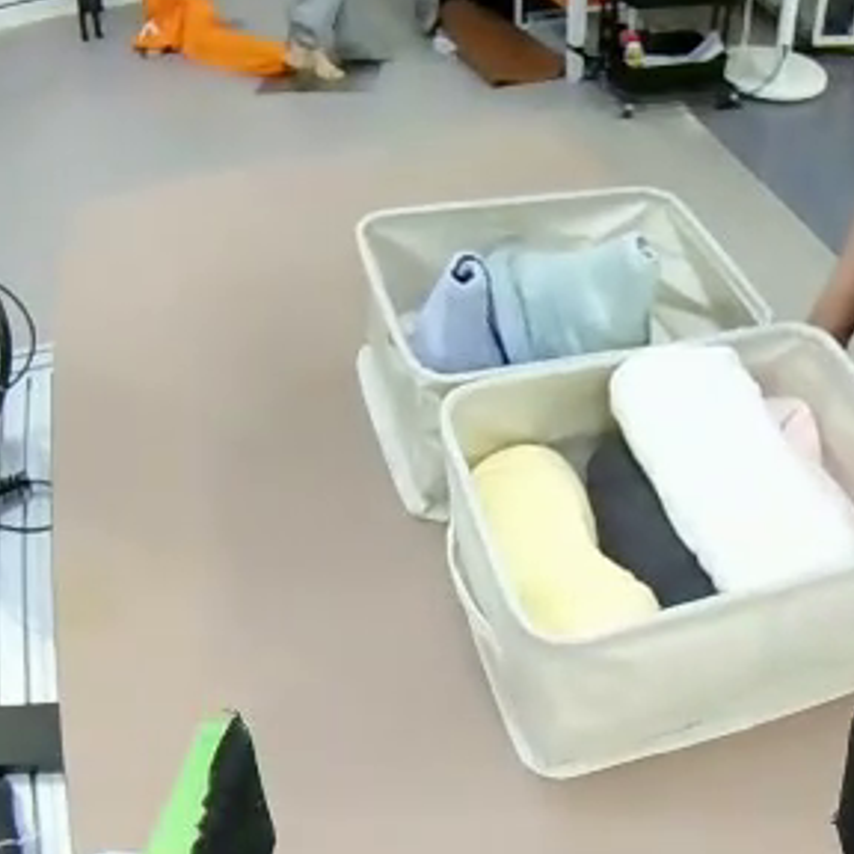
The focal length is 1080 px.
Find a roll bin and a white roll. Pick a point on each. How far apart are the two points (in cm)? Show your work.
Roll bin: pixel (716, 680), depth ≈ 60.4 cm
White roll: pixel (722, 464), depth ≈ 65.9 cm
Difference across the image ≈ 12.3 cm
Depth difference = 65.9 - 60.4 = 5.5 cm
Total distance = sqrt(difference across the image^2 + depth difference^2) = sqrt(12.3^2 + 5.5^2) = 13.5 cm
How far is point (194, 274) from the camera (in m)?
1.01
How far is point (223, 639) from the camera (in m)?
0.70
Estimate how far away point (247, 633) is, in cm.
70.2
